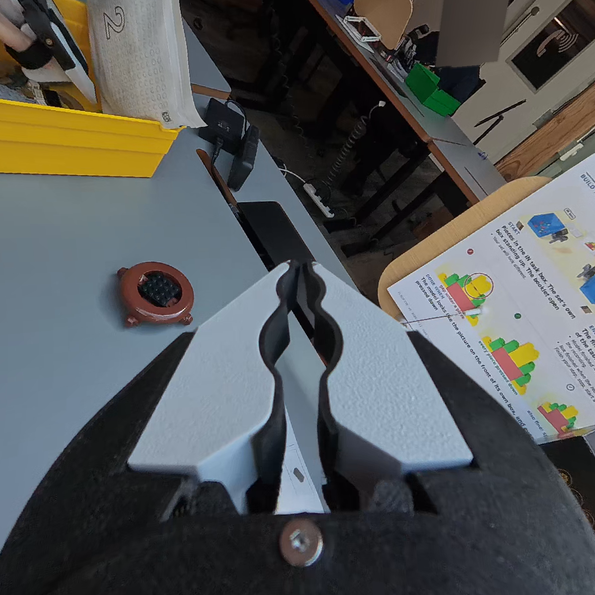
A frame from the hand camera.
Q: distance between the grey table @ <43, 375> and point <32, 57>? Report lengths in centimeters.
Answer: approx 34.4 cm
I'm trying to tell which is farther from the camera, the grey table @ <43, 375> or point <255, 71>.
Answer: Point <255, 71> sits farther back.
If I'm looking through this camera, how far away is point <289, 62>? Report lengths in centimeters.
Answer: I'd say 229.9 cm.
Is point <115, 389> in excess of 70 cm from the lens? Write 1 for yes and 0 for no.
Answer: 0
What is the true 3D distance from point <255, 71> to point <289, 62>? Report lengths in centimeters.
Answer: About 48.1 cm.
